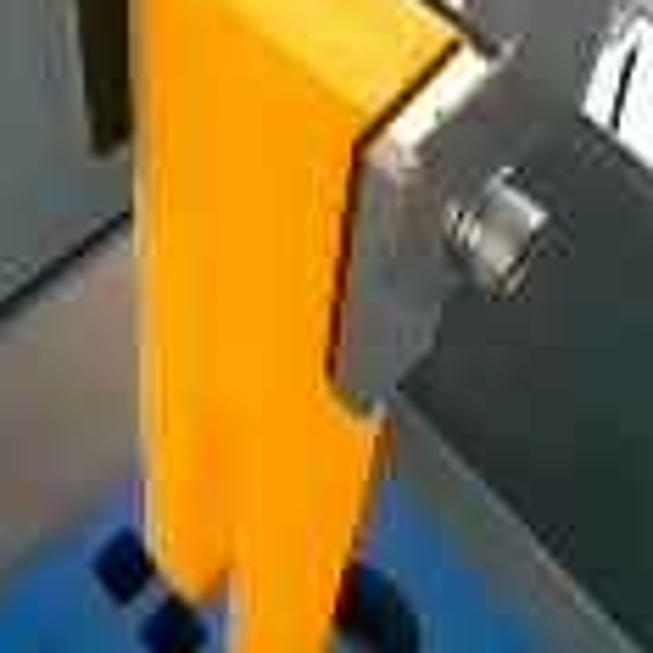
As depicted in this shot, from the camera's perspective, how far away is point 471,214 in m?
0.117

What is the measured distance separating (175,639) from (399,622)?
0.330 ft

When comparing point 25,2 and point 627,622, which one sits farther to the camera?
point 25,2

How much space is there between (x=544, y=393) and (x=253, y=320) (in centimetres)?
30.9

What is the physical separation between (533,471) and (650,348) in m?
0.079

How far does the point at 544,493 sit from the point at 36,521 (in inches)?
10.16

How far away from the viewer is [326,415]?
0.522 feet

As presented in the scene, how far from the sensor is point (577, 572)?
1.489 feet

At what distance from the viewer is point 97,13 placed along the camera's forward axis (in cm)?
14.4

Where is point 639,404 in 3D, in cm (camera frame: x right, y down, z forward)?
(13.9, 2.7, 41.5)

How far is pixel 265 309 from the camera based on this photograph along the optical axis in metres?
0.155

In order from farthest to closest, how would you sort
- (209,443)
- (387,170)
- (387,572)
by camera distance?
(387,572) → (209,443) → (387,170)

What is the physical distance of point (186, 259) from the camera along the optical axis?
0.166 meters

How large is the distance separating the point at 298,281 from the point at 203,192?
0.022 metres

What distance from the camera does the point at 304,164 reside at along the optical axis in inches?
5.17

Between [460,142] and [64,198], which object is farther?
[64,198]

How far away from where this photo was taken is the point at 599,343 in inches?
16.52

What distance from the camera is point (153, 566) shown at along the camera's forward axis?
0.393 meters

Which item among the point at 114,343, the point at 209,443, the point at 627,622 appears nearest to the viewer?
the point at 209,443

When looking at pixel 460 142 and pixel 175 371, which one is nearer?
pixel 460 142

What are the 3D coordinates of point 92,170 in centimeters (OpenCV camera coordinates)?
(-14.2, -7.1, 51.8)

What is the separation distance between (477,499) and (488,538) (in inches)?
0.69

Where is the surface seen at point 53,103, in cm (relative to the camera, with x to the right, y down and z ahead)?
(-16.2, -10.0, 50.5)
